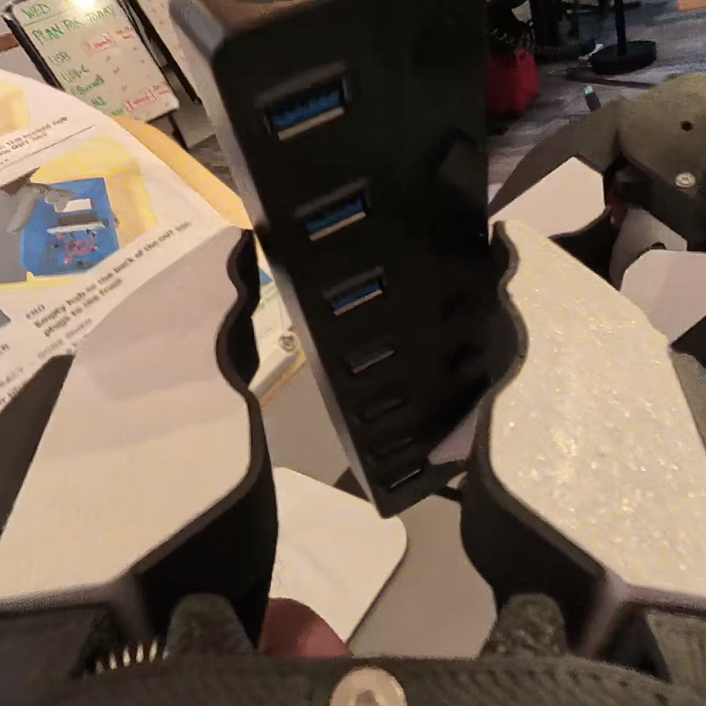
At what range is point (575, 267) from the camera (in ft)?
0.35

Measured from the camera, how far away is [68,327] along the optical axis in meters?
0.35

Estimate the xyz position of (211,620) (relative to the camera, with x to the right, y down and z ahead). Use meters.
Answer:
(-0.013, 0.024, 0.062)

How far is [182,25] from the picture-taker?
0.09 m

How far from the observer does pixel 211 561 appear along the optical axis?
0.238 ft

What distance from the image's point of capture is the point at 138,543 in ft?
0.23

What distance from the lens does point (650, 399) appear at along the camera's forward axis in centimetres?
8.3

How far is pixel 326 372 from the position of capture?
0.14 m

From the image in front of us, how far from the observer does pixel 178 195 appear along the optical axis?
0.41 metres

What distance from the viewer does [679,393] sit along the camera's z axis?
8.3 cm

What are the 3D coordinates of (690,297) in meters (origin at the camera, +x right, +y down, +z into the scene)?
(0.096, -0.017, 0.173)
